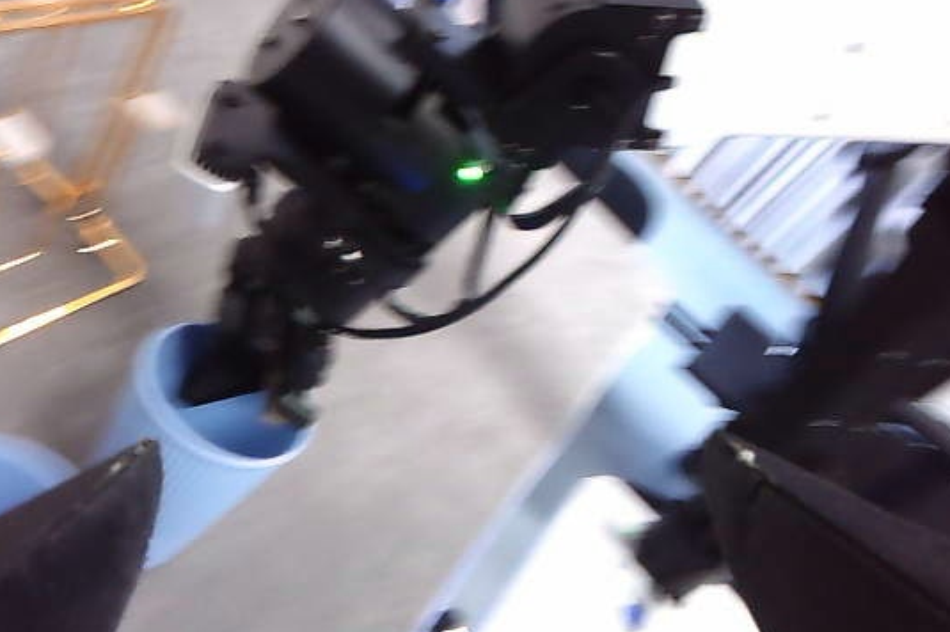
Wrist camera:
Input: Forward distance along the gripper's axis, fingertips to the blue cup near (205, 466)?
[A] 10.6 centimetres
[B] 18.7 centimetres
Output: [B]
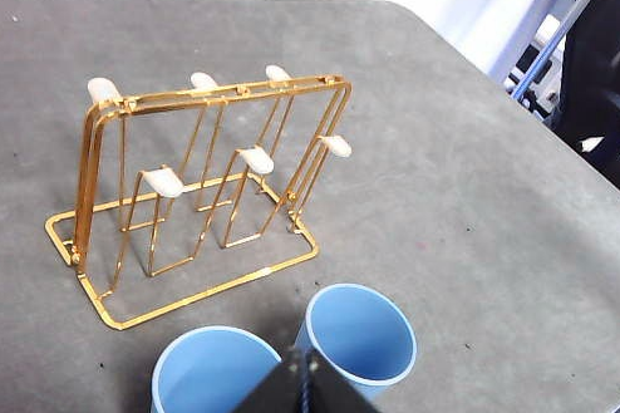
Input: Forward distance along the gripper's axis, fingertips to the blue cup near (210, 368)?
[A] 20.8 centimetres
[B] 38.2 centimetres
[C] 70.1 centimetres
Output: [A]
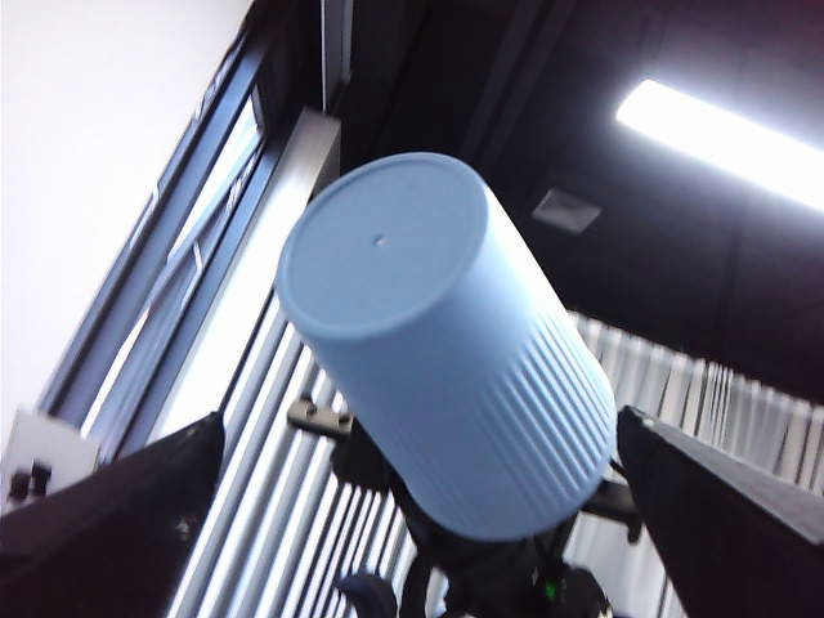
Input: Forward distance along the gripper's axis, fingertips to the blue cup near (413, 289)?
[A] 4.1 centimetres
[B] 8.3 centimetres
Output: [A]
